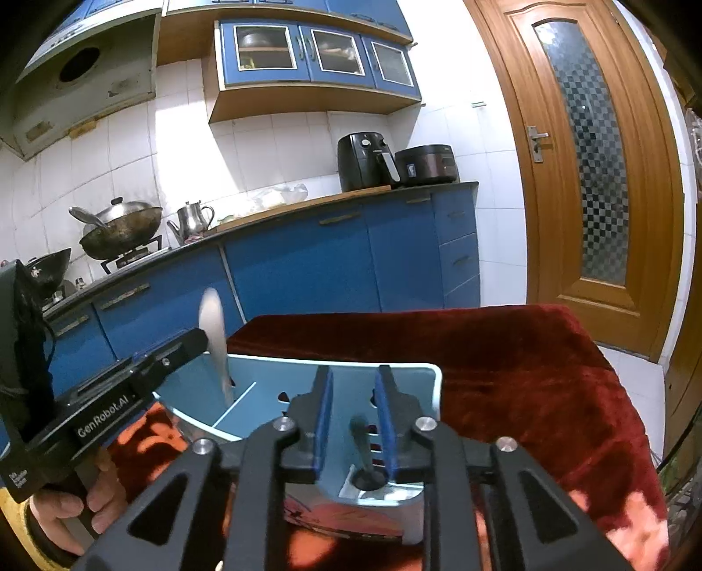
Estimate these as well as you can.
<question>Is the surface at (424, 107) nearer to the point the photo was taken from than the surface at (370, 86)? Format: JSON</question>
<answer>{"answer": false}</answer>
<question>How far back from the lens is the surface at (350, 276)? Answer in inches. Format: JSON</question>
<answer>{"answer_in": 34.4}</answer>
<question>How far is the surface at (451, 121) to the surface at (560, 258)? Answer in inches. Format: JSON</question>
<answer>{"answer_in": 35.4}</answer>
